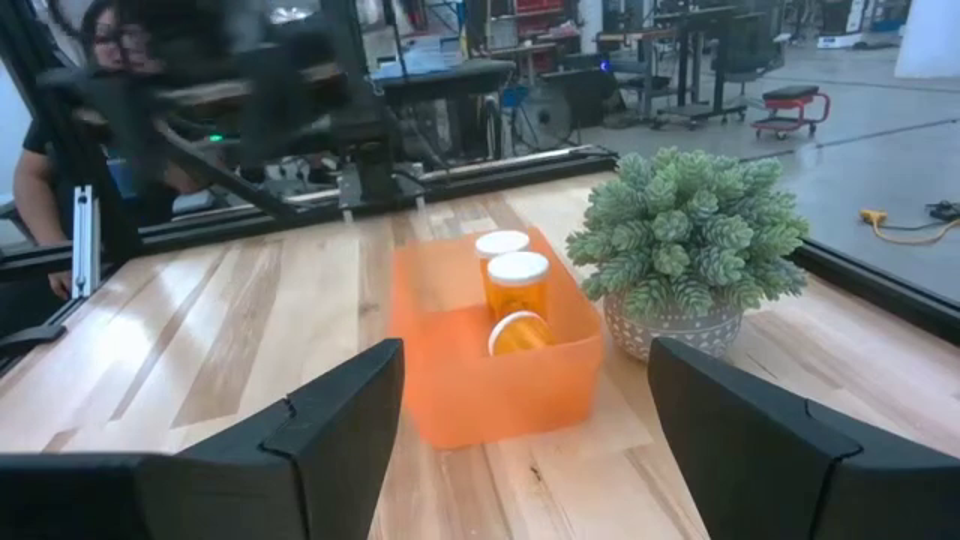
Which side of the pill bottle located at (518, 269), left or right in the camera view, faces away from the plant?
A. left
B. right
A

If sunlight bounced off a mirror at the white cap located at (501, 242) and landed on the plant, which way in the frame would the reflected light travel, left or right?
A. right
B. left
A

